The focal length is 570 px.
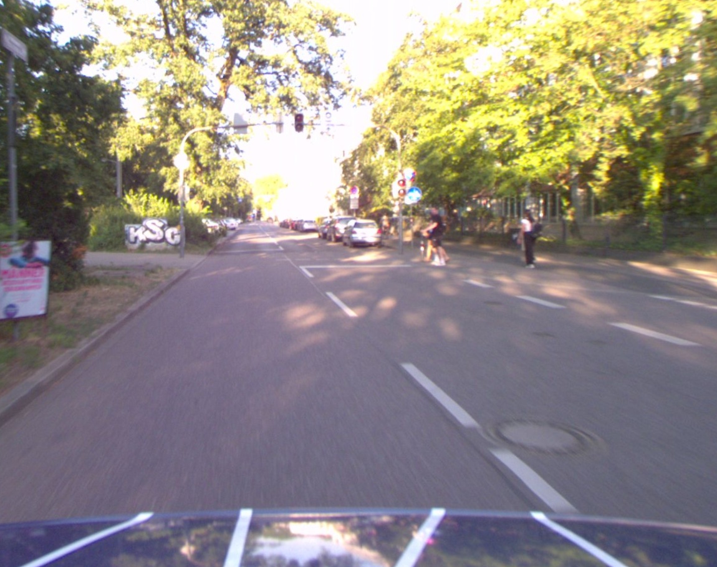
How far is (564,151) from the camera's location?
20813 mm

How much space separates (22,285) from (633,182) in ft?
59.6

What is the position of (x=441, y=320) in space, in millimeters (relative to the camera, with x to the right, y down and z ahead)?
(1180, 557, 9558)

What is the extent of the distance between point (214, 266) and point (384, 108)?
18514 mm

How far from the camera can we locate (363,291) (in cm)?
1293

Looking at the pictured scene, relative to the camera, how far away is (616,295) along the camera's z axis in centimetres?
1326

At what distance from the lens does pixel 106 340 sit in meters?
7.23

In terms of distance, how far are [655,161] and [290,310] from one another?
38.6 feet

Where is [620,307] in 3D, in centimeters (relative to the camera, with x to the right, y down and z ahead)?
(454, 36, 1155)

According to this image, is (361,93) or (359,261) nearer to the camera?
(359,261)

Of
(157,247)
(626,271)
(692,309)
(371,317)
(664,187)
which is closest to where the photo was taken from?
(371,317)

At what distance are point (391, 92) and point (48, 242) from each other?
29.2 m

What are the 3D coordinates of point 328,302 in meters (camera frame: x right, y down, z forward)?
(-0.71, 0.35, 11.36)

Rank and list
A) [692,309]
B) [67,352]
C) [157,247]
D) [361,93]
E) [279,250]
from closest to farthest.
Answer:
1. [67,352]
2. [692,309]
3. [157,247]
4. [279,250]
5. [361,93]

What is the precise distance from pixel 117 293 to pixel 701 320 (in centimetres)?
1025

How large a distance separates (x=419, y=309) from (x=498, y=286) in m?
4.06

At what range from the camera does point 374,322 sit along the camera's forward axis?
9.24 m

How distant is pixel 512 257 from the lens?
21.9 meters

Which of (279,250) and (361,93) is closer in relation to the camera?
(279,250)

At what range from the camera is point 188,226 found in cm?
2546

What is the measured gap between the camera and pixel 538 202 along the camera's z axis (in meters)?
33.8

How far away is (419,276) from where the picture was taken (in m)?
16.2
